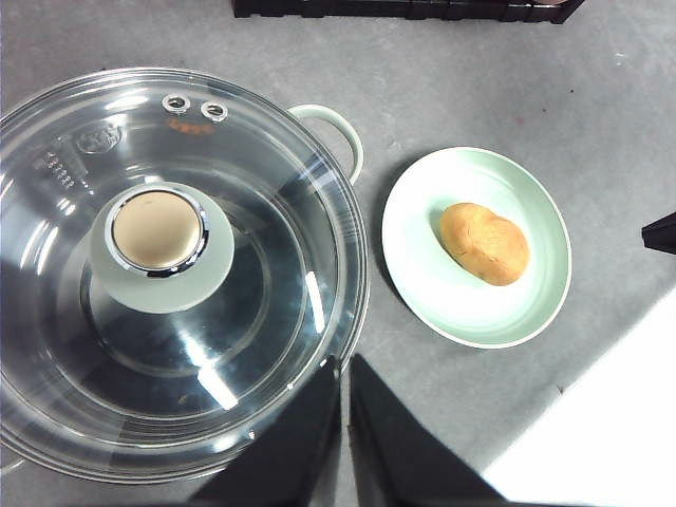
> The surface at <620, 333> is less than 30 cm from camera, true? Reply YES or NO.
NO
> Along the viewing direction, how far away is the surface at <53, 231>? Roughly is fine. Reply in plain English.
Along the camera's viewing axis, the surface at <53, 231> is 33 cm out.
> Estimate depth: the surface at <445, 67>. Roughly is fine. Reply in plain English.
The picture puts the surface at <445, 67> at a depth of 55 cm.
